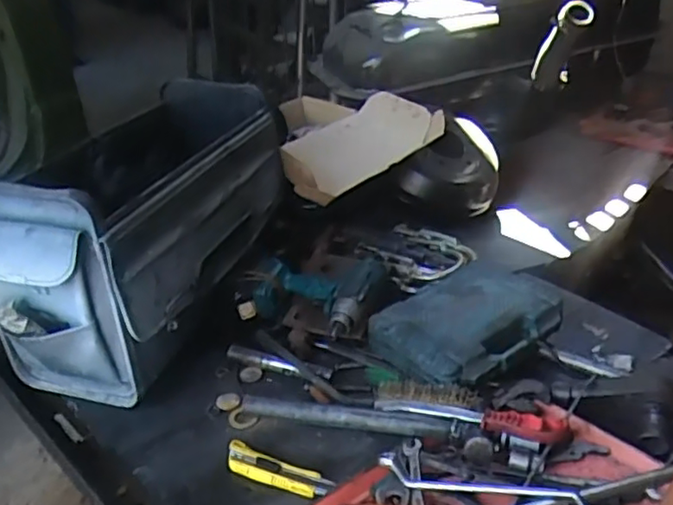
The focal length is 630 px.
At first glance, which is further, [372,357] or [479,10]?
[479,10]

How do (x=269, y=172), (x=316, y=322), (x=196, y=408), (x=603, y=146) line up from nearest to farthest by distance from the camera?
(x=196, y=408) → (x=316, y=322) → (x=269, y=172) → (x=603, y=146)

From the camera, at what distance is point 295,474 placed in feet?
2.410

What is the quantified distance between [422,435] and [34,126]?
122.2 centimetres

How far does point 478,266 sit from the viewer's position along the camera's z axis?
0.984 metres

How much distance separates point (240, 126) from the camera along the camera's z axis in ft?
3.370

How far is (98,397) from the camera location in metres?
0.865

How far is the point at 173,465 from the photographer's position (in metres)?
0.754

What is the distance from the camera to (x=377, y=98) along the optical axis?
1246mm

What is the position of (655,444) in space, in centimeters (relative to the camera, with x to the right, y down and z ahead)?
(36.9, 22.2, 71.4)

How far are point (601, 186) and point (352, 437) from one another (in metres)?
0.986

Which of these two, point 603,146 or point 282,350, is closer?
point 282,350

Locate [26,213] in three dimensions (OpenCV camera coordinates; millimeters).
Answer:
(-354, -45, 727)

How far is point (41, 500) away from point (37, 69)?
0.962 meters

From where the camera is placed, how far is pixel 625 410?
29.83 inches

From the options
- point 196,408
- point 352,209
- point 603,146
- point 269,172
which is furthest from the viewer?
point 603,146

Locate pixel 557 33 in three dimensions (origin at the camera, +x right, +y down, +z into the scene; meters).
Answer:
(0.416, -0.412, 1.167)

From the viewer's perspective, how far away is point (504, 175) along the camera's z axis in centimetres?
145.1

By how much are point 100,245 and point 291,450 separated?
33.8 centimetres

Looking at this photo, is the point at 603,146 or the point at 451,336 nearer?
the point at 451,336

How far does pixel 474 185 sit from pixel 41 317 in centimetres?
80.7

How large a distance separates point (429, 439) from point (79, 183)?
0.637m

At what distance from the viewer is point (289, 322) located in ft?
3.160
